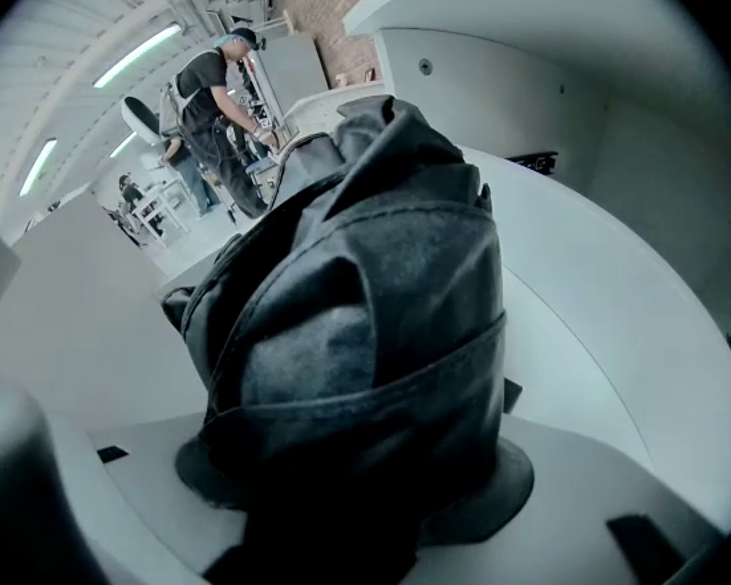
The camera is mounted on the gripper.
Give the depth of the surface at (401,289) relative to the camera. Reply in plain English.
Close to 3.1 in.
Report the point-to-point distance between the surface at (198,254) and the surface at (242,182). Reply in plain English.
Close to 48.7 in.
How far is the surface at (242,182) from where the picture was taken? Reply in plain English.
It's roughly 42.6 in from the lens.
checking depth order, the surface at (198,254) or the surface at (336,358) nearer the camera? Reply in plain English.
The surface at (336,358) is in front.
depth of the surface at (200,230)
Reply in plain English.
Looks like 87.7 in.
